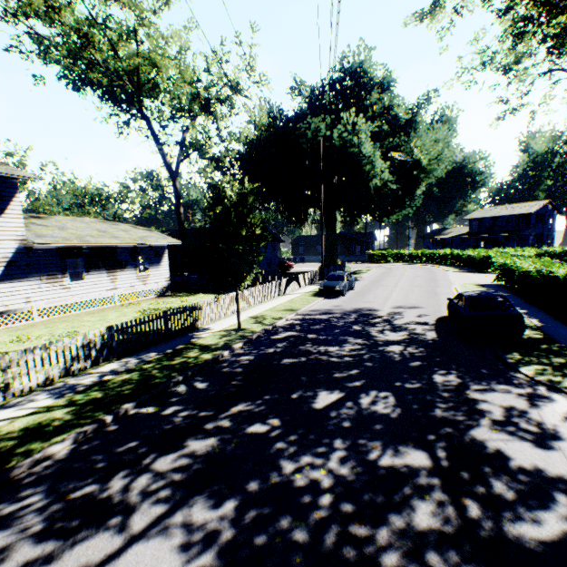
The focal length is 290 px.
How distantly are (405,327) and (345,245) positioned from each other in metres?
61.4

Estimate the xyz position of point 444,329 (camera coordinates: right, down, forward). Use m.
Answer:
(7.09, 2.05, 12.84)

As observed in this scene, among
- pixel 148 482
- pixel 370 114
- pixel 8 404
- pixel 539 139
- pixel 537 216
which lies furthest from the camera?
pixel 539 139

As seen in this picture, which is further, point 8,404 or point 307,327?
point 307,327

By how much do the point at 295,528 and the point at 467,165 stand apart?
8303 cm

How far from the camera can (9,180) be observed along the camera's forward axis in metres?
15.6

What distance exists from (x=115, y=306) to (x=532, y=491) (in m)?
23.2

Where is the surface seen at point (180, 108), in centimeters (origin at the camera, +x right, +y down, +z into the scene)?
(-1101, -1880, 3112)

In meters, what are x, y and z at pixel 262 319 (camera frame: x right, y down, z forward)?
(-1.09, 1.92, 15.28)

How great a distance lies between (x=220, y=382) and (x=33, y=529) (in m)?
4.77

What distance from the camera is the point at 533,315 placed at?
14.3 metres

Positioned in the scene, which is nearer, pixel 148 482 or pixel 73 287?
pixel 148 482

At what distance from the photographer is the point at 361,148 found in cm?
3068

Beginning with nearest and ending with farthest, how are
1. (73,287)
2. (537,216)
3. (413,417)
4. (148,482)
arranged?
(148,482) → (413,417) → (73,287) → (537,216)

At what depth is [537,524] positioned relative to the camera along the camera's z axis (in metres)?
3.97

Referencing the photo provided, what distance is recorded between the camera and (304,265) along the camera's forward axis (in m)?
56.8

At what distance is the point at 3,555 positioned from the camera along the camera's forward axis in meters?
3.82

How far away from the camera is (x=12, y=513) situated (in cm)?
443

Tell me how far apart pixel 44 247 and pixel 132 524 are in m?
18.6

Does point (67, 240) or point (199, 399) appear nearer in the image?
point (199, 399)

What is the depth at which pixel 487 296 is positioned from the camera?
11639 mm

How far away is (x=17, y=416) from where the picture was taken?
272 inches

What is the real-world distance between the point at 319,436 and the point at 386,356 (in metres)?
5.00
